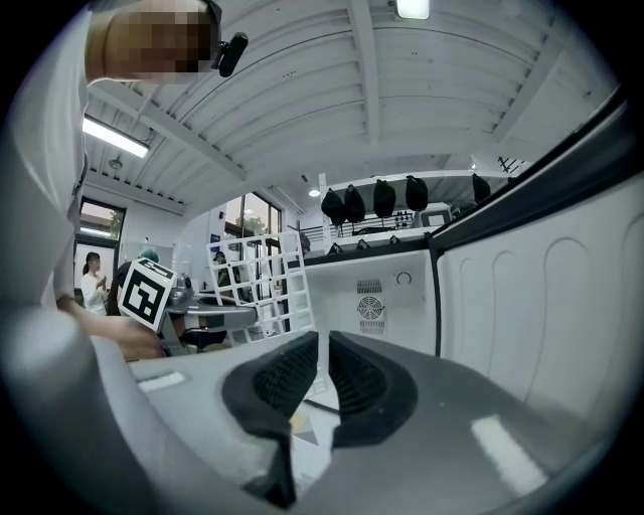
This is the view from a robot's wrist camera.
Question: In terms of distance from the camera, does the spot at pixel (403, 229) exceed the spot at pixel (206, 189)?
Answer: No

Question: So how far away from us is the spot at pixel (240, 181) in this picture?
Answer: Approx. 7 feet

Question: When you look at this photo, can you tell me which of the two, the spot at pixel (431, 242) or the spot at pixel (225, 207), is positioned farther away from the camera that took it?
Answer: The spot at pixel (225, 207)

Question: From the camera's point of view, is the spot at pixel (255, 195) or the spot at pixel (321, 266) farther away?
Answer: The spot at pixel (255, 195)

